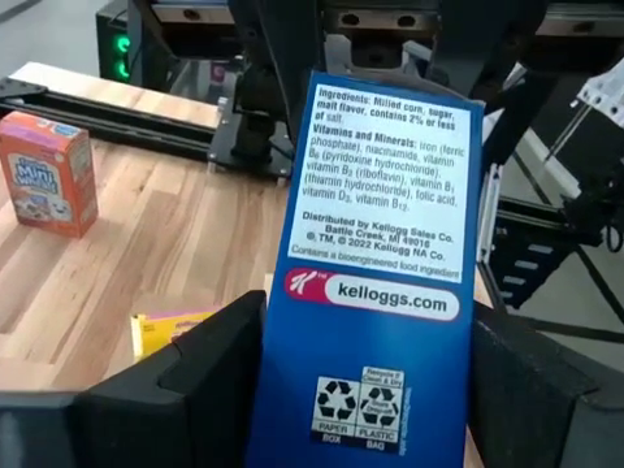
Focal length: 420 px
1. Taking depth into account, what's the distance between the spot at <282, 133> and the spot at <76, 138>? A rough figure will do.
310 mm.
2. The spot at <371, 40> is how far from the camera? A rough figure will do.
170 mm.
3. Judging from the image, how far is the spot at <261, 55> from the spot at <285, 365>? A rough figure will do.
119 mm.
4. distance from camera to the spot at <76, 138>? A rough figure will do.
421 mm.
5. Which one is closer up, the spot at <285, 365> or the spot at <7, 274>?
The spot at <285, 365>.
6. Need the closer of the spot at <261, 55> and the spot at <282, 133> to the camera.
The spot at <261, 55>.
7. Range to the spot at <57, 286>? A rough figure will do.
433 mm.
